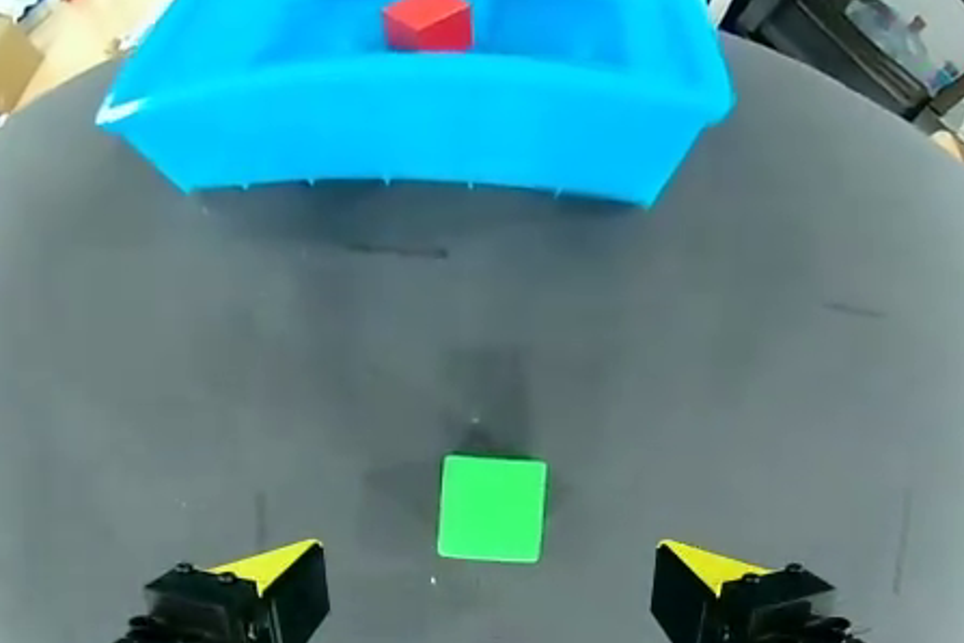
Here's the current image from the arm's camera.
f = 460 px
### I'm curious how wide the green cube @ (490, 510) is. Reply in plain English.
Around 0.029 m across.

### How long would a straight line from the box @ (412, 100) to the green cube @ (490, 510) be? Reply in plain English.
About 0.122 m.

### Estimate the distance between the camera and the green cube @ (490, 510). Reply in plain English.
0.122 m.

